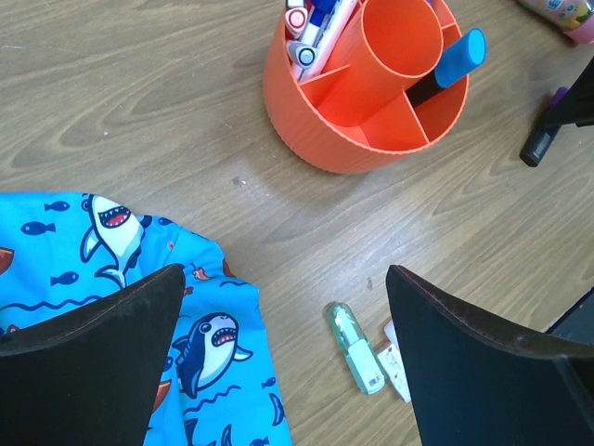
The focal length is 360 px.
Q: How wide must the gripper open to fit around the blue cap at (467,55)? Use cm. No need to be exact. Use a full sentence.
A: The physical width of the blue cap at (467,55) comes out to 2 cm.
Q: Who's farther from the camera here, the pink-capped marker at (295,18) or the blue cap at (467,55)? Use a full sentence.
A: Of the pink-capped marker at (295,18) and the blue cap at (467,55), the more remote from the camera is the blue cap.
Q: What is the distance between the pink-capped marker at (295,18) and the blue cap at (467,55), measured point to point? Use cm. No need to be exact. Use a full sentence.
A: Between the pink-capped marker at (295,18) and the blue cap at (467,55), the distance is 12 cm.
